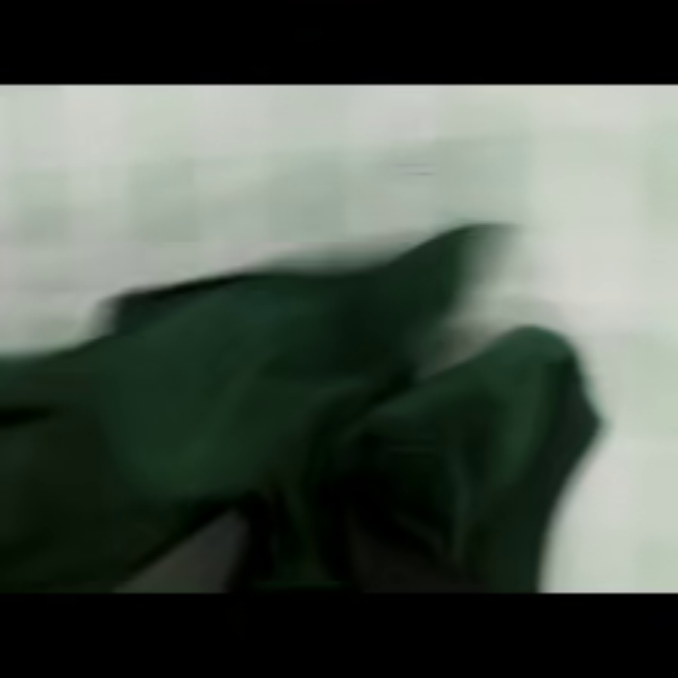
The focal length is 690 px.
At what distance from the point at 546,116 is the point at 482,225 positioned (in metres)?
0.05

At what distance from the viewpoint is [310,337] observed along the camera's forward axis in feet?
0.89

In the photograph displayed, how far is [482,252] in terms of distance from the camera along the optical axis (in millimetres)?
272

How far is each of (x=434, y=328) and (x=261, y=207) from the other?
0.11 metres

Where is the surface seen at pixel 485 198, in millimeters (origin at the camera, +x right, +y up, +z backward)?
(78, 73, -284)

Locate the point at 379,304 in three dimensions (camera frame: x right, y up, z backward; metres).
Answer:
(0.033, 0.028, -0.271)

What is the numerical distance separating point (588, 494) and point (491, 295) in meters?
0.09

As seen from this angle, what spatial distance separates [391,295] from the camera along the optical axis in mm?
270

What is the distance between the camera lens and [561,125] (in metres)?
0.27

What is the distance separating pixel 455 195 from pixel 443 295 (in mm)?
48

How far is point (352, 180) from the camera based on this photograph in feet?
1.00

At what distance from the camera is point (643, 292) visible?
10.48 inches

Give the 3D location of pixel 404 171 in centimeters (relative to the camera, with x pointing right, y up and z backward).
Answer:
(4.7, 8.8, -29.6)

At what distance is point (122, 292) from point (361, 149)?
0.14 m

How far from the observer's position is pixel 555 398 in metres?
0.26

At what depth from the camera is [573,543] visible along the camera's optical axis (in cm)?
29.0

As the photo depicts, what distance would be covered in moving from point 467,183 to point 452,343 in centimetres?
6.9

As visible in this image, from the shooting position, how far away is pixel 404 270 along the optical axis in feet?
0.89
